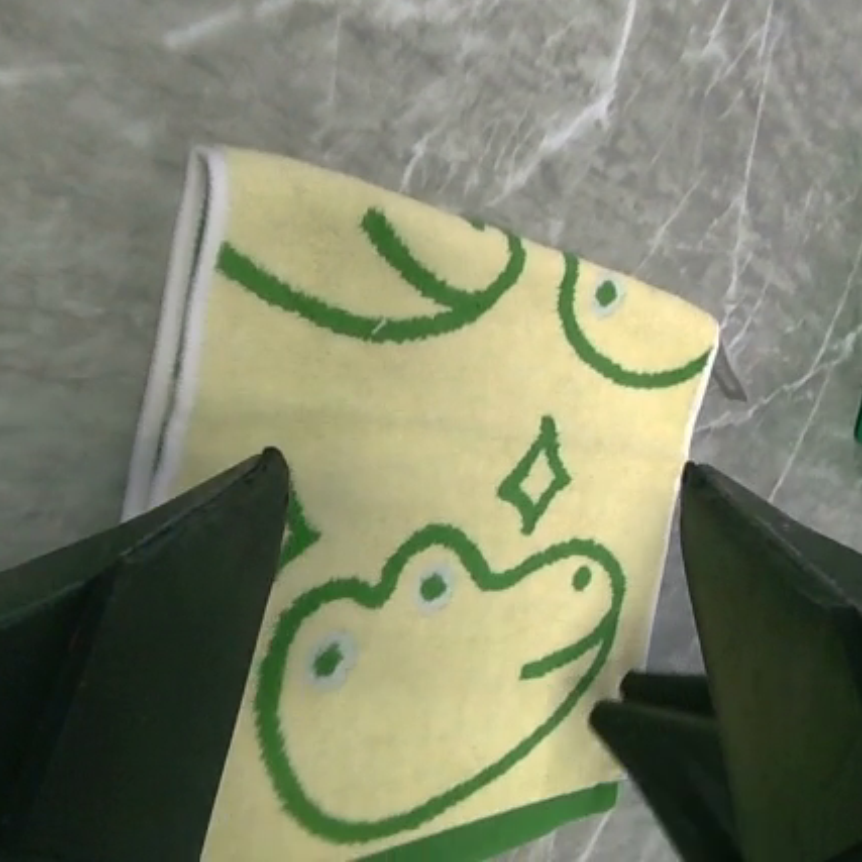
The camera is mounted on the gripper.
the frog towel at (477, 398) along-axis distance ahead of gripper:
4.0 inches
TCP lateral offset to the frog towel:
left: 0.3 inches
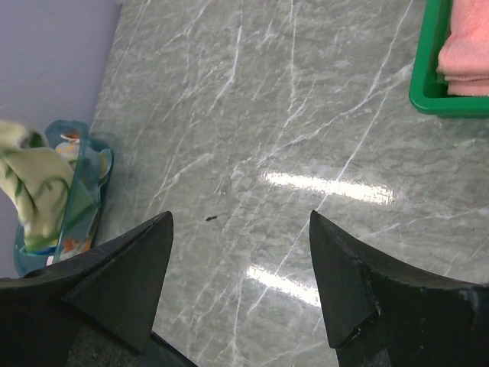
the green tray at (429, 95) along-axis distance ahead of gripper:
5.9 inches
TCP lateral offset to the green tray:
right: 6.5 inches
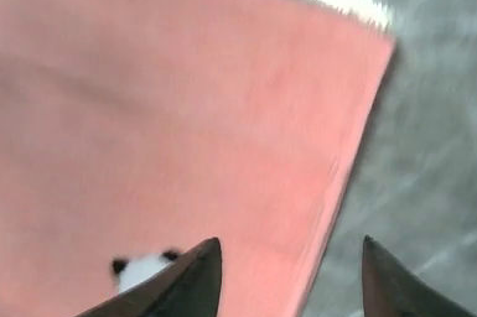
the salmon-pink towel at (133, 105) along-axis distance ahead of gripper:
4.7 inches
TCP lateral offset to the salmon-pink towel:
left: 3.5 inches
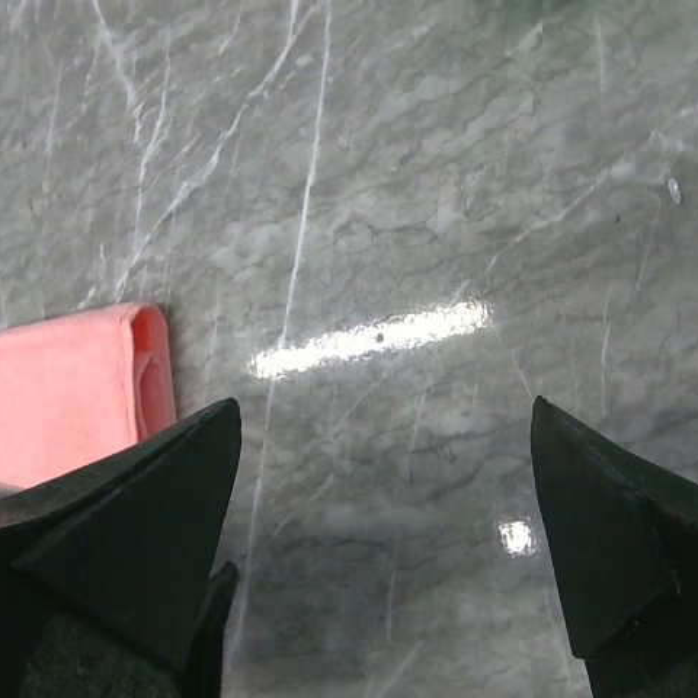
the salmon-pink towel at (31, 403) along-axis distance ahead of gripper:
3.6 inches
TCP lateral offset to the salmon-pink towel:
left: 7.8 inches
